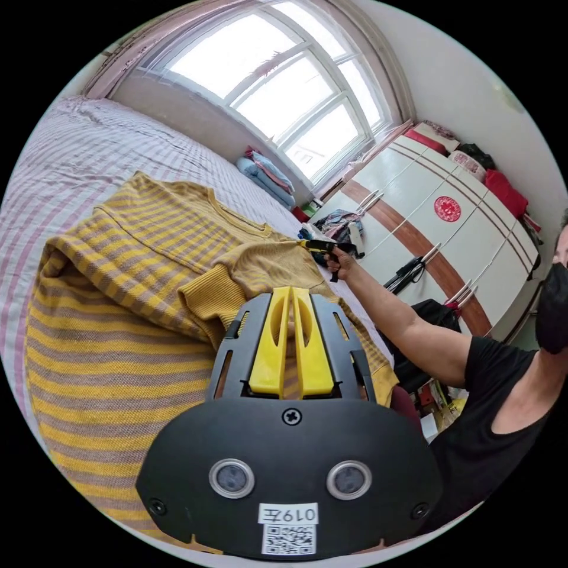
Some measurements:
> what is distance of the spot at column 368, row 192 to the camera
Answer in meters.
about 1.81 metres
> what is distance of the spot at column 197, row 262 to the camera
Answer in meters.
about 0.21 metres
> what is distance of the spot at column 402, row 218 to the camera
Answer in meters.
about 1.53 metres
> what is distance of the spot at column 241, row 143 to the camera
Answer in meters.
about 1.34 metres
> what is distance of the spot at column 214, row 292 to the camera
Answer in meters.
about 0.17 metres
> what is distance of the spot at column 183, row 197 to the camera
Answer in meters.
about 0.31 metres
> What's the camera's distance to the spot at column 420, row 277? Answer in meters.
about 1.35 metres
